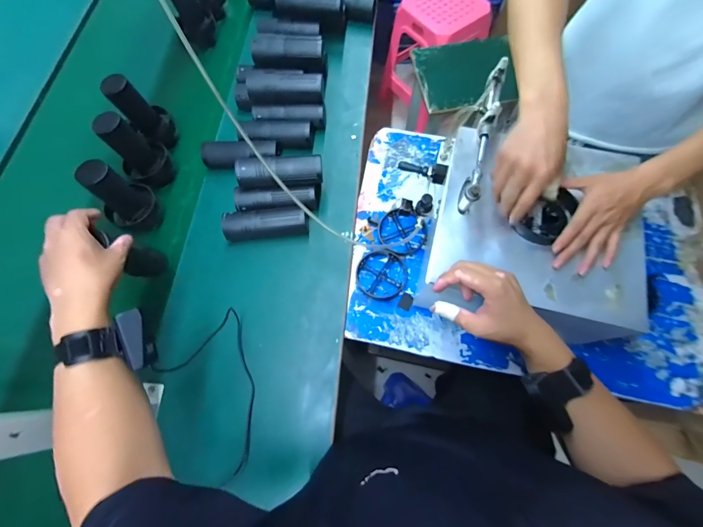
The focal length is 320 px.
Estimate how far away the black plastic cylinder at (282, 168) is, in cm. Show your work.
Opposite edges: (235, 174), (322, 168)
Physical span: about 16.5 cm
Span in the image = sqrt((322 - 235)^2 + (174 - 168)^2) = 87 px
Distance = focal length * physical span / span in the image = 320 * 16.5 / 87 = 60.7 cm
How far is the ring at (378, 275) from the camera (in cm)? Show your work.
Opposite edges: (355, 275), (408, 275)
Physical span: about 10.5 cm
Span in the image = 408 - 355 = 53 px
Distance = focal length * physical span / span in the image = 320 * 10.5 / 53 = 63.4 cm
